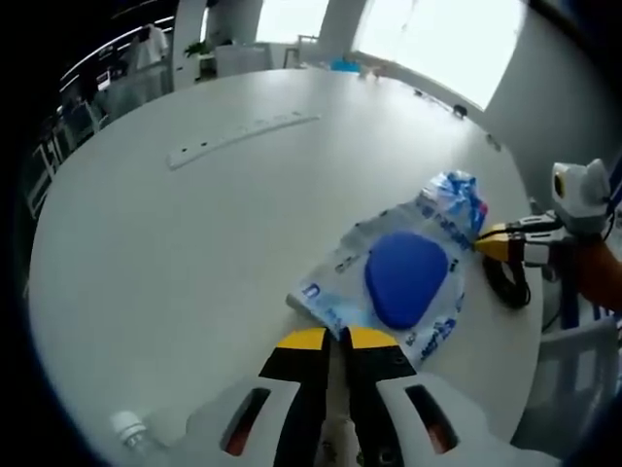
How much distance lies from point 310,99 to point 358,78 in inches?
26.56

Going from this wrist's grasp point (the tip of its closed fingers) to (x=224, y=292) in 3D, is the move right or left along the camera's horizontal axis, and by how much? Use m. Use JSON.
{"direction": "left", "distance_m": 0.082}

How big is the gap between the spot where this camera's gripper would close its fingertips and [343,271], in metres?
0.047

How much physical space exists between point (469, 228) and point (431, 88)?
2.243 metres

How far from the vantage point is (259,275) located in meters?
0.160

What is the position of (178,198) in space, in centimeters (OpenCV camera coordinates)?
(-17.4, -4.7, 18.3)

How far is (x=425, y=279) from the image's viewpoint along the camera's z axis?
6.95 inches

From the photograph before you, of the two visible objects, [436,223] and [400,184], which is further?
[400,184]

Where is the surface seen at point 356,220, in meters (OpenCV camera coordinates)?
(0.026, -0.022, 0.217)

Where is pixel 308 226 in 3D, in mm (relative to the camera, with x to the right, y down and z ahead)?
(-22, -14, 199)

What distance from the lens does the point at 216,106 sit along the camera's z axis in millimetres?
343

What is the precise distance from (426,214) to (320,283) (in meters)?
0.166

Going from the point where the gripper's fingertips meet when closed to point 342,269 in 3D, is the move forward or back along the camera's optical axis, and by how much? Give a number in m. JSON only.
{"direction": "forward", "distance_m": 0.038}

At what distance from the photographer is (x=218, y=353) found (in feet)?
0.381

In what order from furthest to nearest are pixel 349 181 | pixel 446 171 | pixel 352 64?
1. pixel 352 64
2. pixel 446 171
3. pixel 349 181

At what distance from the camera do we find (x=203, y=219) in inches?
6.97

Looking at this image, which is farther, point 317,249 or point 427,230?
point 427,230

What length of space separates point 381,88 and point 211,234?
1025 mm

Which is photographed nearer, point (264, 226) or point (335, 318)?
point (335, 318)

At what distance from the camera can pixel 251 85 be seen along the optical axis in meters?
0.475

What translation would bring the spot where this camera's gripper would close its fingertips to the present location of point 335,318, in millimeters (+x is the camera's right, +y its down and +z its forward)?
(5, 0, 3)

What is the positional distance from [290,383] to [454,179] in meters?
0.372

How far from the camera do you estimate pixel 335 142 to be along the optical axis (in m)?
0.311

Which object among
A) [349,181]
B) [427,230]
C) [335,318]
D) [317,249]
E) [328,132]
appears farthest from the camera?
[328,132]

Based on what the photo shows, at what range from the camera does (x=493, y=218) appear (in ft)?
1.002

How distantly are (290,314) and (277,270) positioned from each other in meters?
0.038

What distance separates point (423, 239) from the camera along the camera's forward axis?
0.206 meters
